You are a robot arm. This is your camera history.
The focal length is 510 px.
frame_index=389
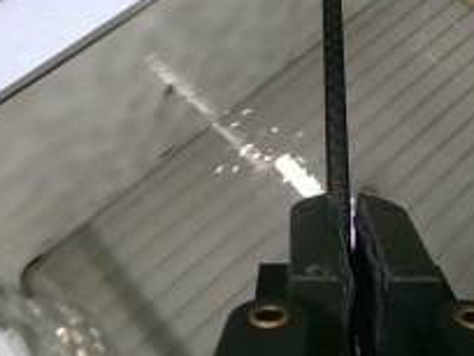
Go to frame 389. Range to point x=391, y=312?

7.0 cm.

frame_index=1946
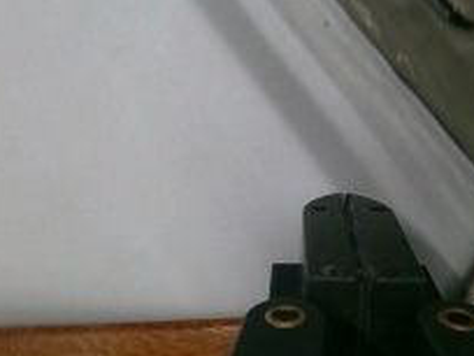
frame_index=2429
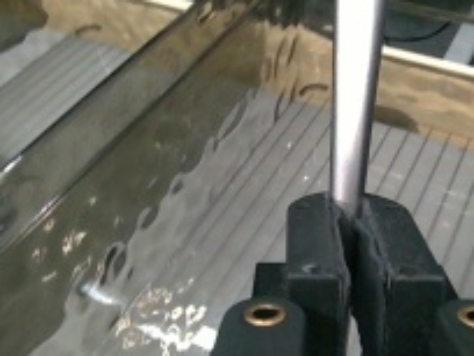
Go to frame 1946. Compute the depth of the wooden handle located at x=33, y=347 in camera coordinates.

9.6 cm.

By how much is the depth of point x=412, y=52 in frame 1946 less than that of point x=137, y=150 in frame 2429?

8.3 cm.

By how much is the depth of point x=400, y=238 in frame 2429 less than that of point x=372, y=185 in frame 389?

12.5 cm.

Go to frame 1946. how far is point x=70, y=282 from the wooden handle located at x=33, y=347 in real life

2.0 cm.

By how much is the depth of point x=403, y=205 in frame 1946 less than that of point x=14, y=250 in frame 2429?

4.4 cm.

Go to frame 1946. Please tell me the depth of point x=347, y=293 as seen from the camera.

7.1 cm.

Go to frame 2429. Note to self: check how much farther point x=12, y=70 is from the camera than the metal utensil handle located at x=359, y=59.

26.0 cm.

